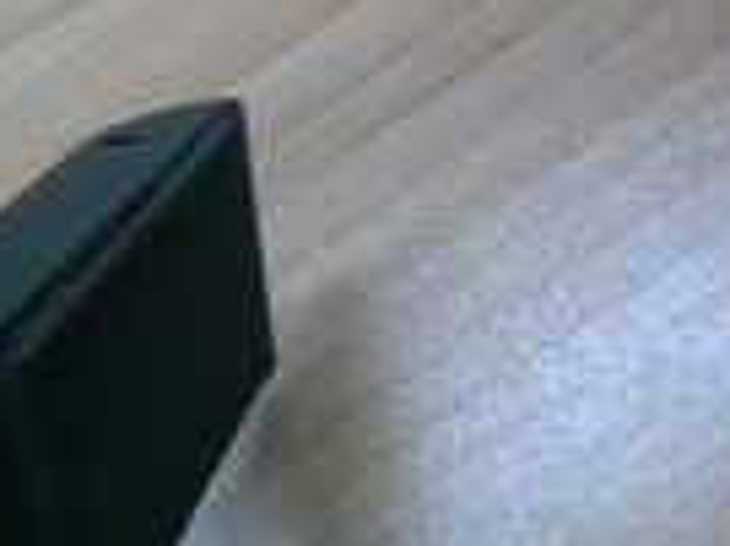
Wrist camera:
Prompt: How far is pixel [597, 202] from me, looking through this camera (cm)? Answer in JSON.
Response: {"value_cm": 11.2}

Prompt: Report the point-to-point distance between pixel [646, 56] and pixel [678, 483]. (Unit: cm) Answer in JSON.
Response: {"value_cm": 4.4}

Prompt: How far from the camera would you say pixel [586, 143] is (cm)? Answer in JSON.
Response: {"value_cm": 11.5}

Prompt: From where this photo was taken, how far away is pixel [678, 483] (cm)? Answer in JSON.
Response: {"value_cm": 10.0}

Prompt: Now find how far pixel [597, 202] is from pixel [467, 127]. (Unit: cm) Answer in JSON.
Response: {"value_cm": 1.6}

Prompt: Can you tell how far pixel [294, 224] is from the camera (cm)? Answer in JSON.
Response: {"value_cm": 12.0}

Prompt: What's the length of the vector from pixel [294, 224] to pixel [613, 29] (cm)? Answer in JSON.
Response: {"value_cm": 3.8}

